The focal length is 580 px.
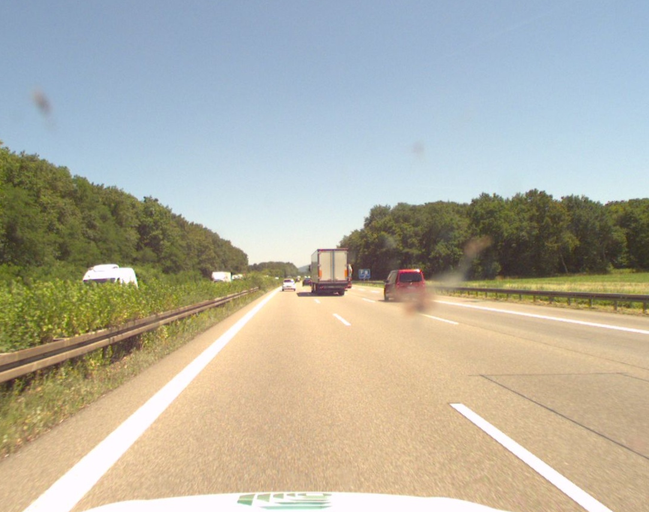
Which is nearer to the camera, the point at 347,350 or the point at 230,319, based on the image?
the point at 347,350

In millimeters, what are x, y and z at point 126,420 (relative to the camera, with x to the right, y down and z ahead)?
(-2163, 1751, 6046)

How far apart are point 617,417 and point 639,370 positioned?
11.8 ft

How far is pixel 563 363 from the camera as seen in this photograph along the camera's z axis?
10.3 metres

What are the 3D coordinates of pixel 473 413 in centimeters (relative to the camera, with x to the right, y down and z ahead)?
(158, 170, 646)

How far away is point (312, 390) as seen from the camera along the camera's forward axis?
25.4 ft

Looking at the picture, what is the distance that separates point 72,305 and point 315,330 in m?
8.21

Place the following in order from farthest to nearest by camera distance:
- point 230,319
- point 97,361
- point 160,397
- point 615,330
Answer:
point 230,319, point 615,330, point 97,361, point 160,397

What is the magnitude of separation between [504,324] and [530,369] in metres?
9.19

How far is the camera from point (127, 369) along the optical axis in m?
9.28

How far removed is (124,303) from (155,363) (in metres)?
1.27

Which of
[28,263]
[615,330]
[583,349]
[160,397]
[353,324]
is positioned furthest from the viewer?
[28,263]

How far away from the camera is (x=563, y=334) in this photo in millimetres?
14985

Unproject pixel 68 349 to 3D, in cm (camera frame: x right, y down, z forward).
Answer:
(-369, 132, 800)

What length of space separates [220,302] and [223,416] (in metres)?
21.1

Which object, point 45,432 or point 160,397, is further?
point 160,397

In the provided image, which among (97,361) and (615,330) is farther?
(615,330)

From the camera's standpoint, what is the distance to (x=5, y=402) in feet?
20.3

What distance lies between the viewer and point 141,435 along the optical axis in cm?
555

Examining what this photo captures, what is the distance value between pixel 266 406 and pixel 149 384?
2.39 meters

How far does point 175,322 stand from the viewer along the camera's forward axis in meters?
16.2

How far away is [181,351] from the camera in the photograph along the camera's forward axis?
12070mm

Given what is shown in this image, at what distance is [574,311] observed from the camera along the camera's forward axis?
79.2 feet
